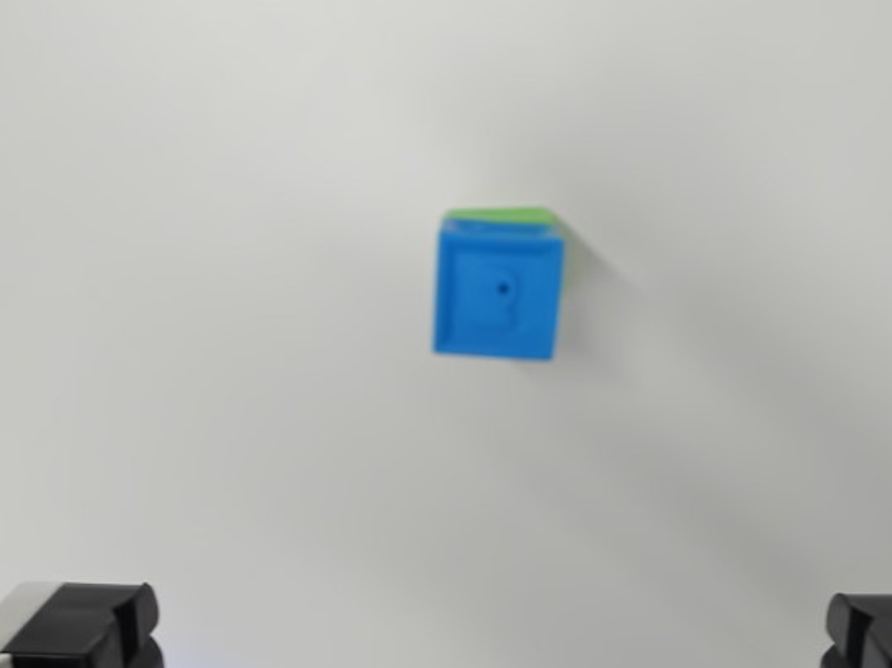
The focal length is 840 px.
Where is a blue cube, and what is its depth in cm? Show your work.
Location: (498, 291)
Edges: (435, 279), (561, 285)
Span in the image = sqrt((561 - 435)^2 + (285 - 279)^2) = 126 px
Physical span ≈ 5.3 cm
Depth = focal length * physical span / span in the image = 840 * 5.3 / 126 = 35.3 cm
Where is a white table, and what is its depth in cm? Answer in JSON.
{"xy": [215, 323], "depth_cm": 46.7}
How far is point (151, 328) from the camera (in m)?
0.47
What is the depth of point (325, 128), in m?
0.44
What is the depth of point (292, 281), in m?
0.46
